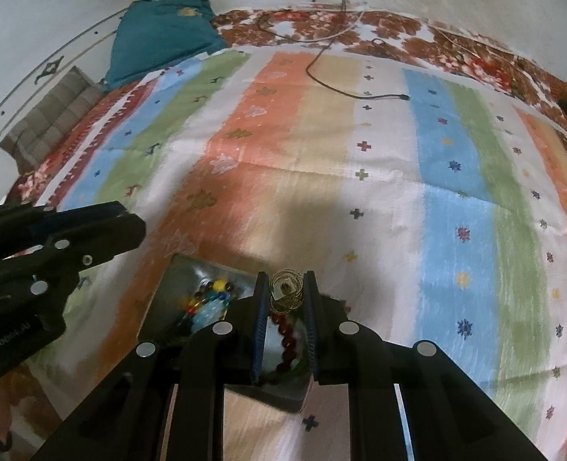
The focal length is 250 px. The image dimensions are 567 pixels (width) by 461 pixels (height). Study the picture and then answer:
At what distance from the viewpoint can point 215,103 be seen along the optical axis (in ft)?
1.39

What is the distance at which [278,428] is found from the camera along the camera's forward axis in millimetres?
173

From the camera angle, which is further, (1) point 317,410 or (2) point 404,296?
(2) point 404,296

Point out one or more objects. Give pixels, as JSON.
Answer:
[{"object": "dark red bead bracelet", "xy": [287, 342]}, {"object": "gold wire earring", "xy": [287, 295]}]

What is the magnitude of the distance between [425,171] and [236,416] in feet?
1.19

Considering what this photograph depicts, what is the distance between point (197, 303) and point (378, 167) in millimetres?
273

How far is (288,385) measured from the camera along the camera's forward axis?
195mm

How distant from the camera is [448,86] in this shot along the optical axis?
42.0 centimetres

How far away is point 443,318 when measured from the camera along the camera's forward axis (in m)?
0.21

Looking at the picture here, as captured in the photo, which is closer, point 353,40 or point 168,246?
point 168,246

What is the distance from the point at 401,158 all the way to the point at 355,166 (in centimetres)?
7.2

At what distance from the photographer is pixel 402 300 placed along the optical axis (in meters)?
0.22

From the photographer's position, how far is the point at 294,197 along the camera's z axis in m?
0.30

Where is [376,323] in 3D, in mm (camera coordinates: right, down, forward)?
(87, 89, 216)

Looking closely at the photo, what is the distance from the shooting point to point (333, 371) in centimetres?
6.6

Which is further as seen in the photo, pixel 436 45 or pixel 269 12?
pixel 269 12

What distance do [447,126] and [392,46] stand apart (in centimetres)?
37.0

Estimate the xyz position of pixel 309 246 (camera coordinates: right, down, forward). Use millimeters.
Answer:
(28, 17, 268)
